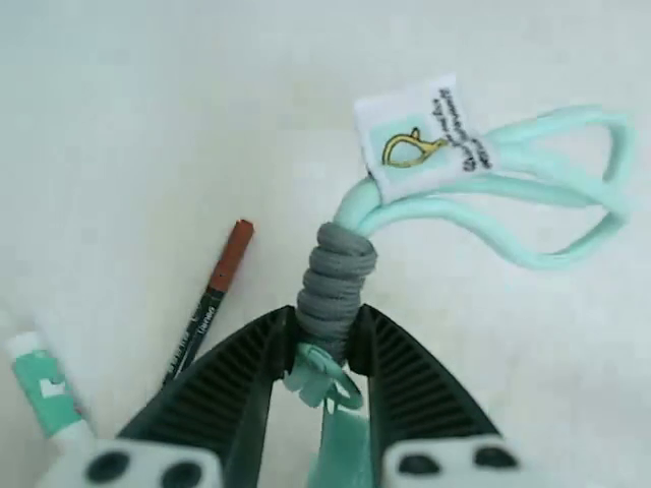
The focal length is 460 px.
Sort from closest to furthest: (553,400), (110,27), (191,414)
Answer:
(191,414), (553,400), (110,27)

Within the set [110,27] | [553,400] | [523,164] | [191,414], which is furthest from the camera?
[110,27]

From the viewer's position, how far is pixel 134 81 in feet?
0.905

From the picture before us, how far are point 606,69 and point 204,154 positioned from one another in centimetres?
21.5

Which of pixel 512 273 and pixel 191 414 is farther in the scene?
pixel 512 273

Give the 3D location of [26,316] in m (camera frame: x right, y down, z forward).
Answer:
(-0.183, 0.043, 0.274)

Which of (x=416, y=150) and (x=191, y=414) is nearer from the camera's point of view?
(x=191, y=414)

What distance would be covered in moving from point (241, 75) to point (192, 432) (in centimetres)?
22.5

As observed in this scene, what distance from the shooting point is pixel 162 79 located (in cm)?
27.3

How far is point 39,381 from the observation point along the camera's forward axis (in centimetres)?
25.0

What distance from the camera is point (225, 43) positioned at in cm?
26.7

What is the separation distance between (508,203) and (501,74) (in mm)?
67

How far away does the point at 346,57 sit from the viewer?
0.252 m

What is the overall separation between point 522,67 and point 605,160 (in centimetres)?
6.2

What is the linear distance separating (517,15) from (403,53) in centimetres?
6.0

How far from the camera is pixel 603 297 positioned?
22.0cm

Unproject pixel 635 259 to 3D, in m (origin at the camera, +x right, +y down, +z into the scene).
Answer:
(0.143, 0.007, 0.220)

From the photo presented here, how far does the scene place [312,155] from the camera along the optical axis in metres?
0.252

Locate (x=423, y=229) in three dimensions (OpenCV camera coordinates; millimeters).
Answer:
(46, -8, 238)

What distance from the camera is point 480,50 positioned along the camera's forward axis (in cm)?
23.9

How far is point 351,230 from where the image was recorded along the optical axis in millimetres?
121

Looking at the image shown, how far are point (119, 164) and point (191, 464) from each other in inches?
9.47

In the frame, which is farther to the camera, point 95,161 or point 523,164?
point 95,161
